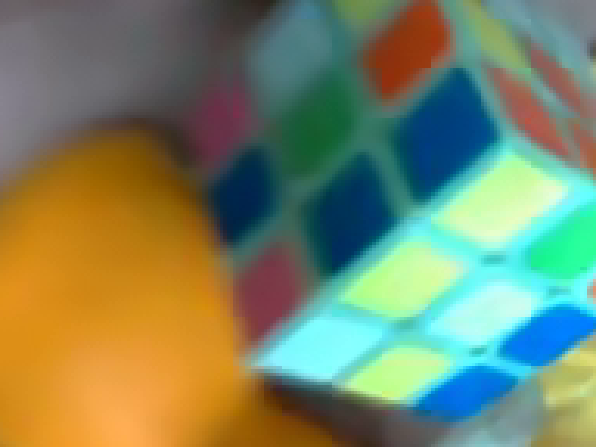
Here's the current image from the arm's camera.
Q: Checking: how far is pixel (156, 107) from my camera right now, in centimeters? A rough figure will do. Say it as you would aloud.
A: twenty-two centimetres
Q: Say the depth of the cube located at (408, 156). In centimeters, please. A rough figure will do. Say it as you would aloud.
A: fourteen centimetres
Q: Estimate the distance between the camera and pixel (234, 321). In centimeters, please. A rough figure will do. Say it as you would aloud.
A: eighteen centimetres
